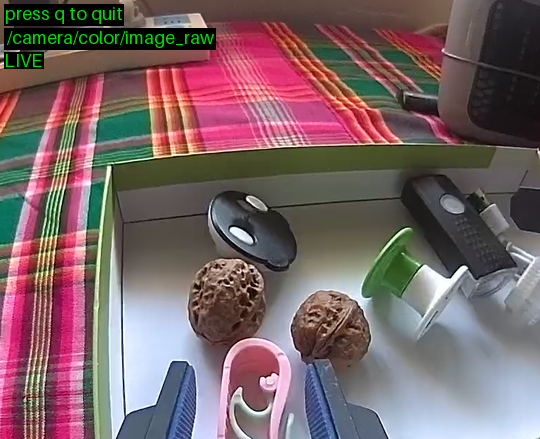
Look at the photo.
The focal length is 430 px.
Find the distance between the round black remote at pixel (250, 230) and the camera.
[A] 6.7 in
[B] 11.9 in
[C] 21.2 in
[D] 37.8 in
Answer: [A]
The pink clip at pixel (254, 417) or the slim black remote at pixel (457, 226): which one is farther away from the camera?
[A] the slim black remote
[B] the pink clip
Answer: [A]
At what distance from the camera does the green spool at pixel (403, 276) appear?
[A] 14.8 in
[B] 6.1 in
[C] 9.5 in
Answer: [B]
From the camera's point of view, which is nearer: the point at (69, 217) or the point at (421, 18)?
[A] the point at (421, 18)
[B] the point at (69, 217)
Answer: [B]
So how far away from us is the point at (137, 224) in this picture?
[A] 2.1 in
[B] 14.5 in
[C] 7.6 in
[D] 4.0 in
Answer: [C]
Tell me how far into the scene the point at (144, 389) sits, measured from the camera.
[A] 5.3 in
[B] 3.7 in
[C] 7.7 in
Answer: [A]
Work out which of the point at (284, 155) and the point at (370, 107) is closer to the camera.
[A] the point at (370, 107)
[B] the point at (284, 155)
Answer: [B]
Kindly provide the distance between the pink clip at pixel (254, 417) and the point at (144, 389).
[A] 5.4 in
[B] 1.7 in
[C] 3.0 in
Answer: [B]
